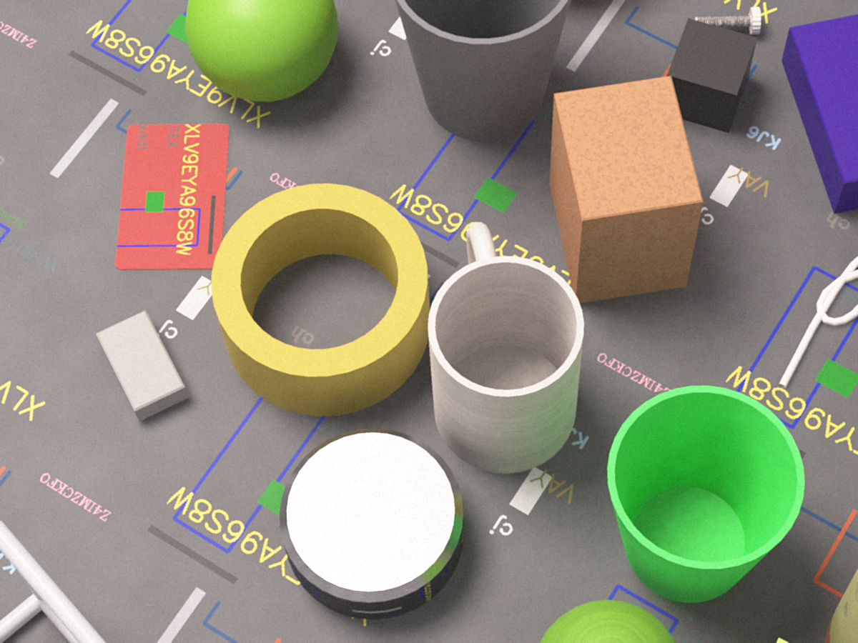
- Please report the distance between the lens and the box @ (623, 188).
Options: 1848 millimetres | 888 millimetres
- 888 millimetres
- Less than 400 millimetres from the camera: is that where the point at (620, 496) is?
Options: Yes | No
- No
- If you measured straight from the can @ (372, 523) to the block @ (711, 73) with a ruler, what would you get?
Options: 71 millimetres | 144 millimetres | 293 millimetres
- 293 millimetres
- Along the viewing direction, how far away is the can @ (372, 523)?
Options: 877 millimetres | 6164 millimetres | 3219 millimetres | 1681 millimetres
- 877 millimetres
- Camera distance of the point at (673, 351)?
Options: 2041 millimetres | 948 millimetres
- 948 millimetres
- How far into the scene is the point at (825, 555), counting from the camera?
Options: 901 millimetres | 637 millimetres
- 901 millimetres
